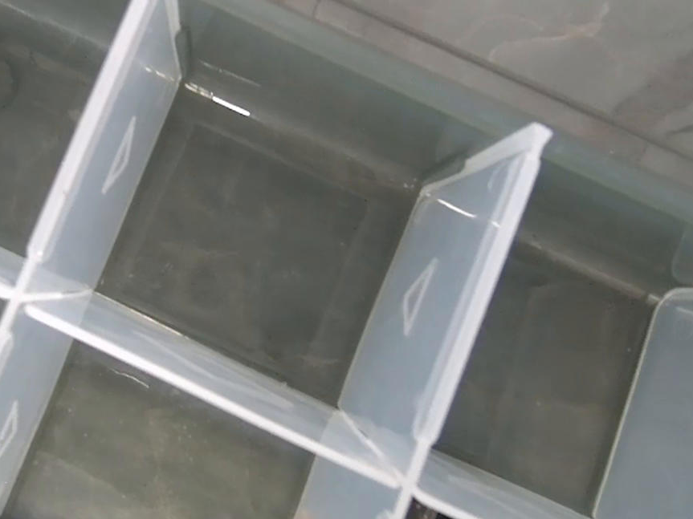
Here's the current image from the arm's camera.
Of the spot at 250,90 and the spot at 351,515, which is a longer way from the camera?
the spot at 250,90
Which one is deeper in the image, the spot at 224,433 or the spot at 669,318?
the spot at 669,318
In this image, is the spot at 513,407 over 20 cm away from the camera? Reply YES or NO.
NO
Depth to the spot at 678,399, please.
roughly 15.6 cm
